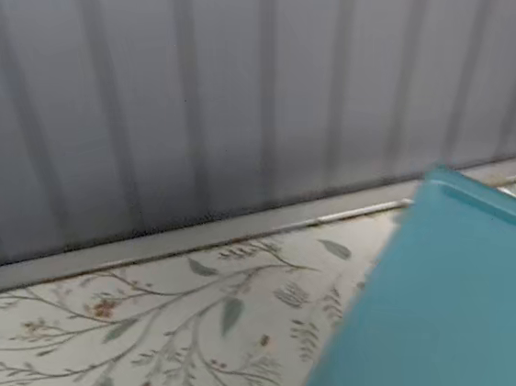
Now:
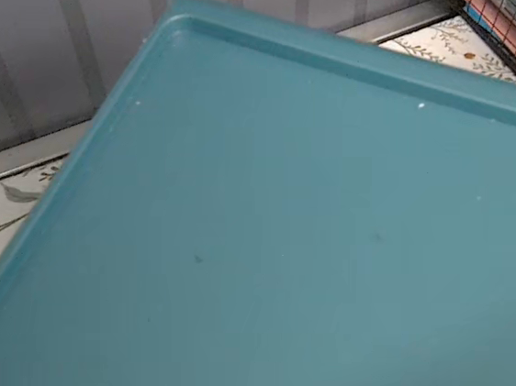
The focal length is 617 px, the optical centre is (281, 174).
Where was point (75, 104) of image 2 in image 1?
[249, 198]
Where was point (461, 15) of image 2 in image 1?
out of view
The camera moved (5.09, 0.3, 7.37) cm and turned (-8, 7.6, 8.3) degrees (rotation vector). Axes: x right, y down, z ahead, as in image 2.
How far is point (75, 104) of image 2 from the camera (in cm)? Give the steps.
Match in image 1: (249, 198)
Lens distortion: small
Without the rotation = (249, 198) rotated by (8, -7.6, -8.3) degrees = (163, 122)
Shift in x = 163 − 75 = 88 px
Pixels from centre = 163 − 281 = -118 px
Depth = (focal length × move right − pixels from centre × move ahead) / shift = (617 × 5.09 − (-118) × 7.37) / 88 = (3140.53 − (-869.66)) / 88 = 4010.19 / 88 = 45.6 cm
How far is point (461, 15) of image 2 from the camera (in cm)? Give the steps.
Match in image 1: out of view, so can't triangulate
Estimated depth ≈ 50.4 cm
